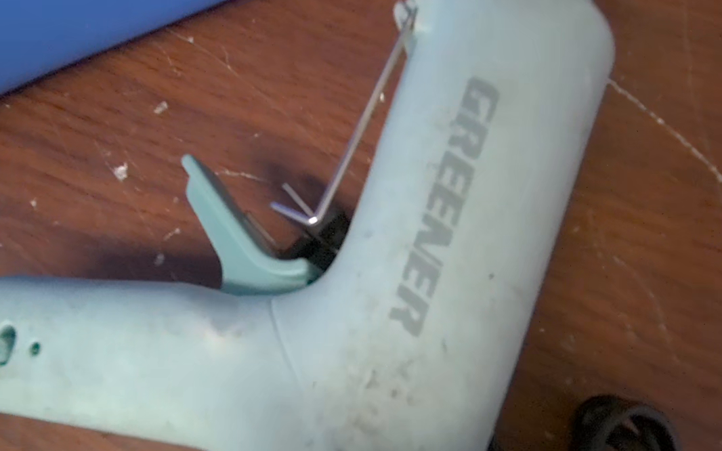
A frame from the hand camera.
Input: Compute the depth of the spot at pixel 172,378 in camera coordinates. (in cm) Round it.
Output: 9 cm
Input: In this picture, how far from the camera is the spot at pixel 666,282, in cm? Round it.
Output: 12 cm
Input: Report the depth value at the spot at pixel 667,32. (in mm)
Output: 141 mm
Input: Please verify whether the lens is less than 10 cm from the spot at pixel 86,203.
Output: no
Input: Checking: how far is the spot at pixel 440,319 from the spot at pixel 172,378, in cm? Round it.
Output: 6 cm
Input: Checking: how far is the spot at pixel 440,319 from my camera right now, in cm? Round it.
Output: 8 cm
